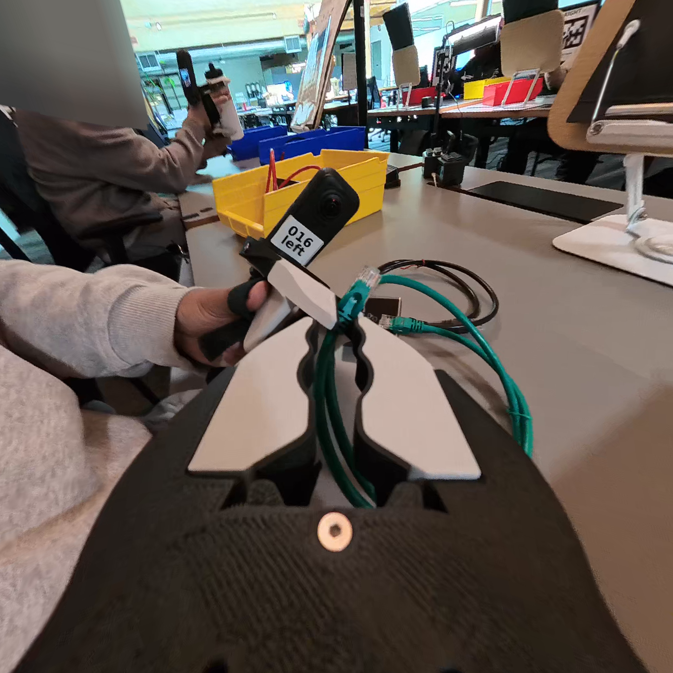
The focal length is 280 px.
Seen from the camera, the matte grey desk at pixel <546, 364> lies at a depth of 252 mm.
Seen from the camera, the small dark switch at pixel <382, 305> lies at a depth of 287 mm.
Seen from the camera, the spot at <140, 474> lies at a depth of 62 mm.
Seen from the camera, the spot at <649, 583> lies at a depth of 142 mm.
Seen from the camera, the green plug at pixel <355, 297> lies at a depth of 147 mm.
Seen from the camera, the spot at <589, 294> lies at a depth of 316 mm.
